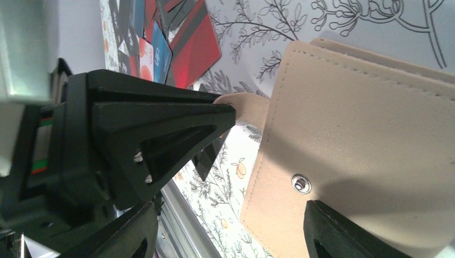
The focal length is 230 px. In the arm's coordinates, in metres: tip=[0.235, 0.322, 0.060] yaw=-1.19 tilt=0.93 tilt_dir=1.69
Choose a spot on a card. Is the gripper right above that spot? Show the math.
Card: pixel (195, 48)
Spot straight below the gripper: (277, 193)
Error right in the image: about -0.120 m
Error up in the image: about 0.079 m
Image right, in the arm's axes = (cos(yaw), sin(yaw)) = (cos(-1.19), sin(-1.19)) = (0.372, -0.928)
Image up, in the arm's axes = (-sin(yaw), cos(yaw)) = (0.928, 0.372)
Move = error right * image right + error up * image up = -0.120 * (0.372, -0.928) + 0.079 * (0.928, 0.372) = (0.029, 0.141) m
Goal = tip + move = (0.235, 0.322) + (0.029, 0.141) = (0.264, 0.463) m
Distance to move = sqrt(0.029^2 + 0.141^2) = 0.144 m
Lined up (within 0.02 m)? 0.144 >= 0.02, so no
